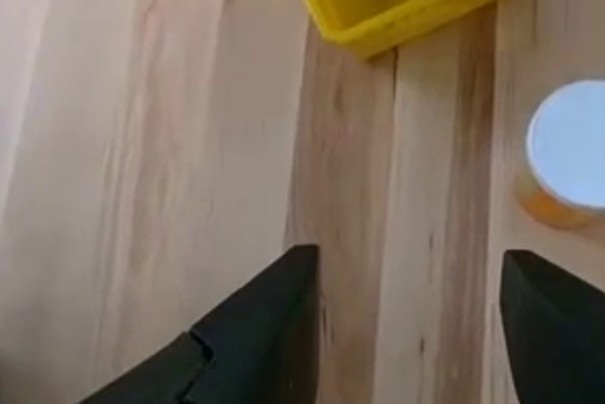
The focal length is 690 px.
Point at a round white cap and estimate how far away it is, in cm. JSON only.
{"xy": [595, 136], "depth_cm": 23.4}
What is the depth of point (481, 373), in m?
0.279
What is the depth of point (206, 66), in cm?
32.7
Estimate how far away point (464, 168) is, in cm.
30.1
